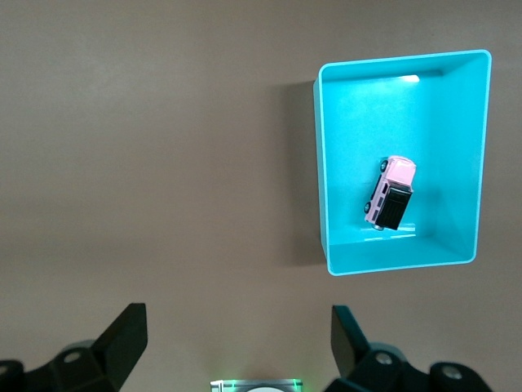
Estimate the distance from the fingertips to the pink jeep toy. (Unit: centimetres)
43.2 centimeters.
